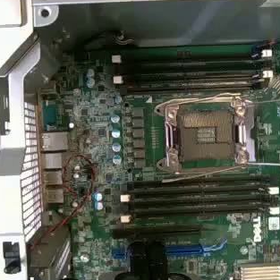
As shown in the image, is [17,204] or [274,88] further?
[274,88]

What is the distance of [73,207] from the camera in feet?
1.17

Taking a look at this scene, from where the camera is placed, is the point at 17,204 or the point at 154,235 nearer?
the point at 17,204

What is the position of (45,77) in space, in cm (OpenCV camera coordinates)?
(-7.6, -5.1, 28.3)

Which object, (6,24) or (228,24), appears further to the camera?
(228,24)

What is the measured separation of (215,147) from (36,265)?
208mm

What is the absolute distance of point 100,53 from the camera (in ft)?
1.17

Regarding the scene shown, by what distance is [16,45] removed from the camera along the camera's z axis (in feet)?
0.69

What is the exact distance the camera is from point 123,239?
14.17 inches

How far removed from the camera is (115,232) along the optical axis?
0.35 metres

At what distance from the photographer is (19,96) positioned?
22.2 centimetres

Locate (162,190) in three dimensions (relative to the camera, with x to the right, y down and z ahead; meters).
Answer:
(0.022, 0.051, 0.359)

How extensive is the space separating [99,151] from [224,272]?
180 millimetres

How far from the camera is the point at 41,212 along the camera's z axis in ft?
1.05

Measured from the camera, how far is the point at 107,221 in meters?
0.36

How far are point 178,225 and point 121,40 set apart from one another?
0.629 ft

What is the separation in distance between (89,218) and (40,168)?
0.254 feet
